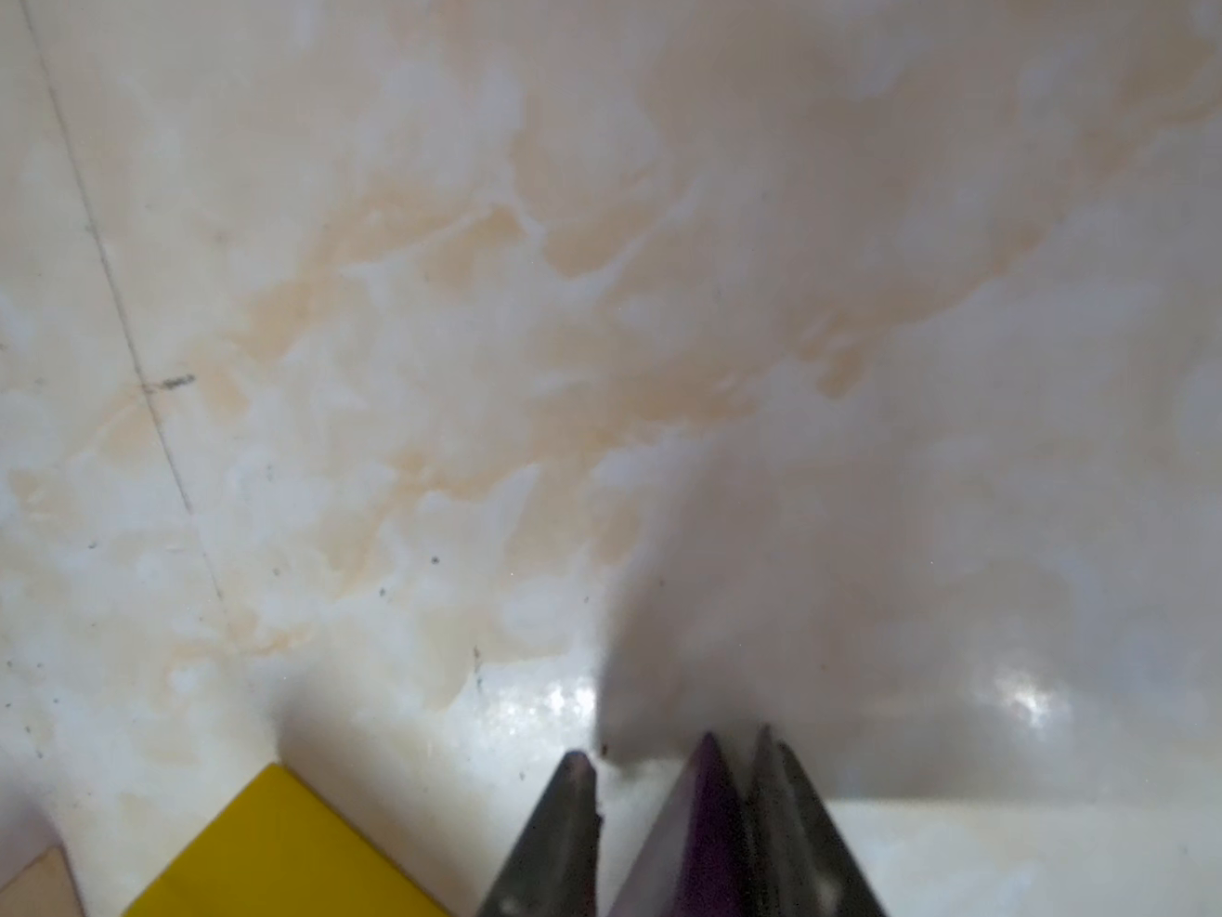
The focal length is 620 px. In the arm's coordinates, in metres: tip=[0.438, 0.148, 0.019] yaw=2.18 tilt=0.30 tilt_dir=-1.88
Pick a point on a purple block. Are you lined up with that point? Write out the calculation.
Purple block: at (684, 876)
Going straight down, the gripper lands at: (681, 786)
Error right in the image ≈ 0.003 m
Error up in the image ≈ 0.001 m
Image right, in the arm's axes = (cos(yaw), sin(yaw)) = (cos(2.18), sin(2.18)) = (-0.572, 0.820)
Image up, in the arm's axes = (-sin(yaw), cos(yaw)) = (-0.820, -0.572)
Move = error right · image right + error up · image up = 0.003 · (-0.572, 0.820) + 0.001 · (-0.820, -0.572) = (-0.003, 0.002) m
New position = tip + move = (0.438, 0.148) + (-0.003, 0.002) = (0.435, 0.150) m
Distance to move = √((-0.003)² + 0.002²) = 0.004 m
Lined up (within 0.02 m)? 0.004 < 0.02, so yes
